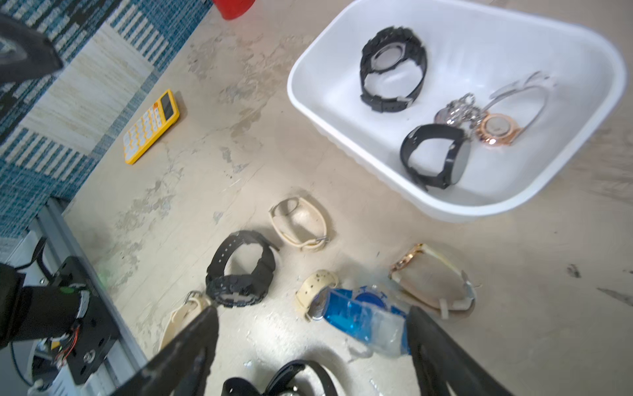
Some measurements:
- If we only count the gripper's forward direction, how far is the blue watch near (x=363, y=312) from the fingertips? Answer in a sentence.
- Projected onto the approach axis, the distance from the fingertips to the blue watch near (x=363, y=312) comes to 3.3 centimetres.
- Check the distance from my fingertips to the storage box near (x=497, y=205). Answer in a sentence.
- From the fingertips, the distance to the storage box near (x=497, y=205) comes to 13.4 centimetres.
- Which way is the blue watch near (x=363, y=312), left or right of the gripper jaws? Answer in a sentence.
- Relative to the end effector, the blue watch near (x=363, y=312) falls on the right.
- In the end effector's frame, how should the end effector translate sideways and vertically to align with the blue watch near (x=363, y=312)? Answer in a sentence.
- The sideways and vertical offset from the gripper's axis to the blue watch near (x=363, y=312) is 3.1 centimetres to the right and 3.7 centimetres down.
